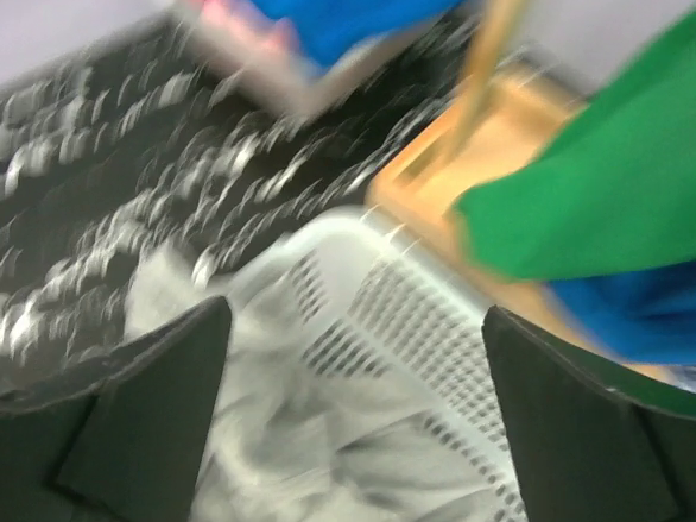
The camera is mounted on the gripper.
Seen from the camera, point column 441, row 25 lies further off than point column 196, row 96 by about 4.0 inches.
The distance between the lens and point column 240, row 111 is 20.4 inches.
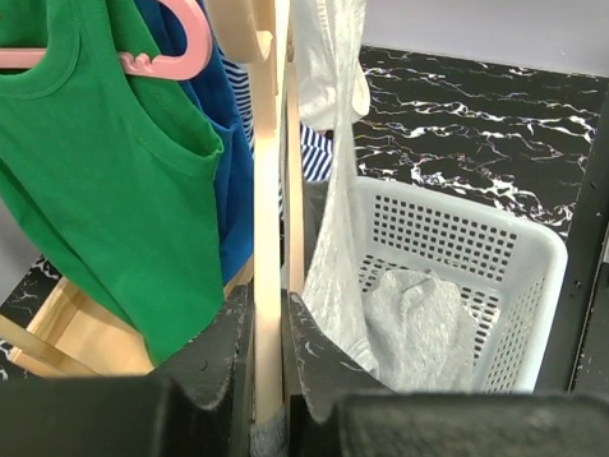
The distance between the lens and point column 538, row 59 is 32.0 inches.
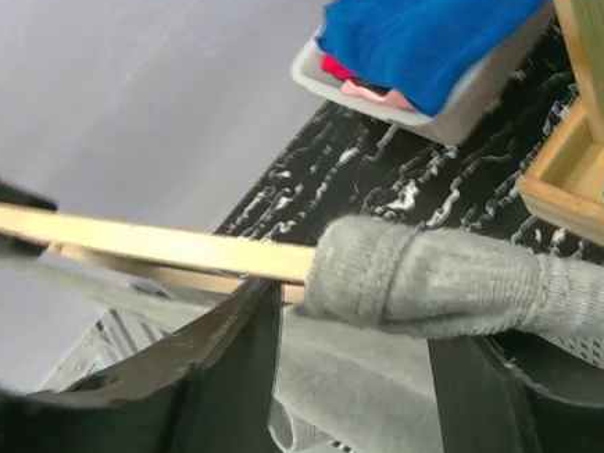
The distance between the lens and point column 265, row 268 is 4.7 inches.
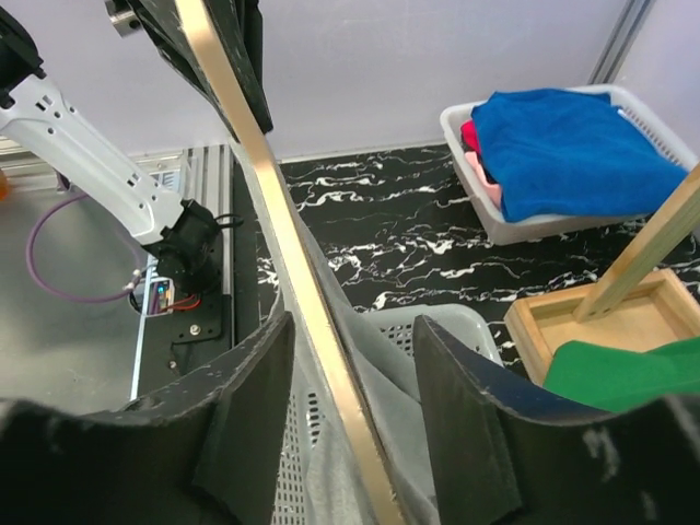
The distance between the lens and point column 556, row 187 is 22.5 inches.
